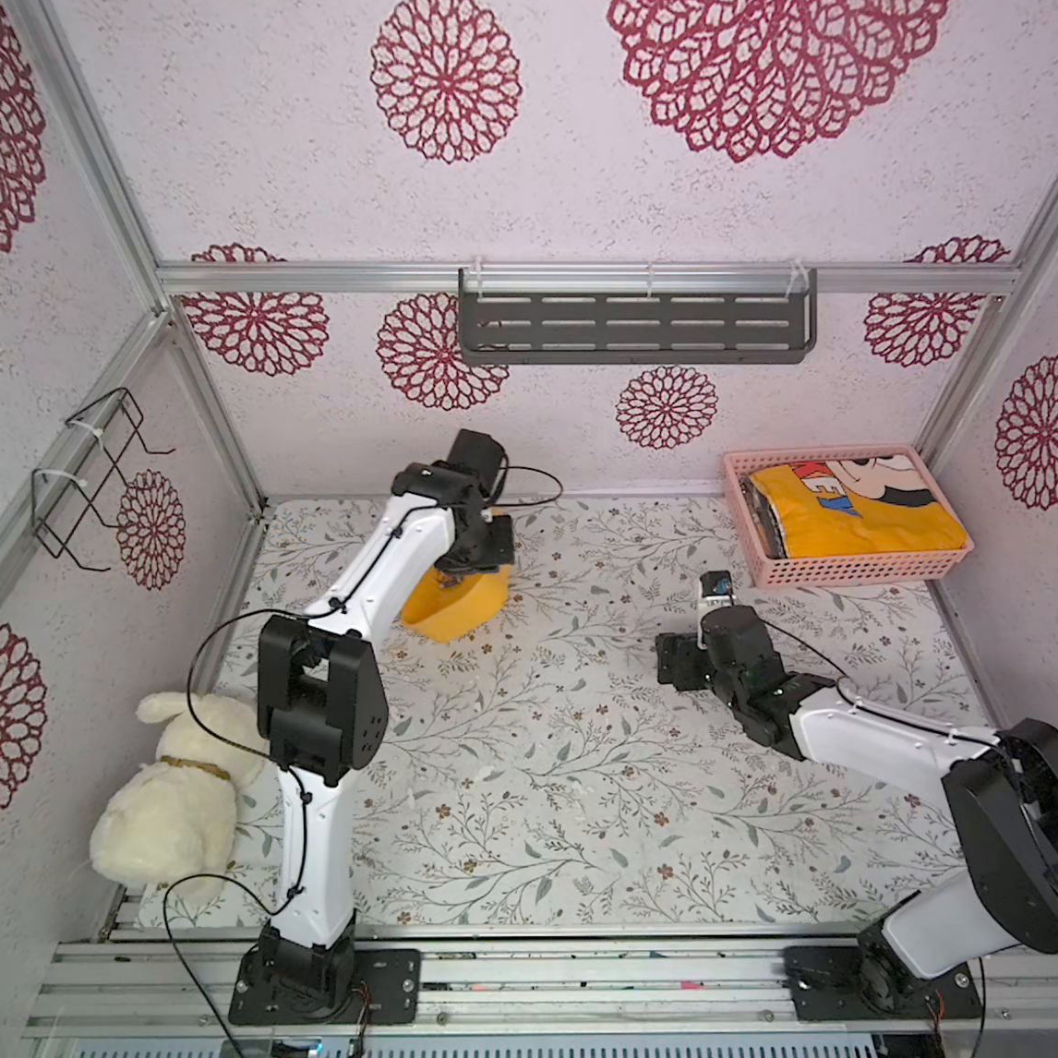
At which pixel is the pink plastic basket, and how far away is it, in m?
(767, 571), 1.070 m
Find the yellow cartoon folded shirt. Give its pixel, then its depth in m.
(847, 507), 1.120 m
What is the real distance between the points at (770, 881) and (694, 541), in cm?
55.3
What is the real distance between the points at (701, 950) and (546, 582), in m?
0.56
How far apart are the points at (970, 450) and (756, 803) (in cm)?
68.2
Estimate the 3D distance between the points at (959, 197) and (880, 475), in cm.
43.5
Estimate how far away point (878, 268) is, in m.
0.95
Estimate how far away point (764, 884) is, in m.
0.83
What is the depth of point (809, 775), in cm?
91.3
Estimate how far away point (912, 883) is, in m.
0.83
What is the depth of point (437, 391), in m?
1.12
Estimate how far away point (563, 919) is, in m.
0.81
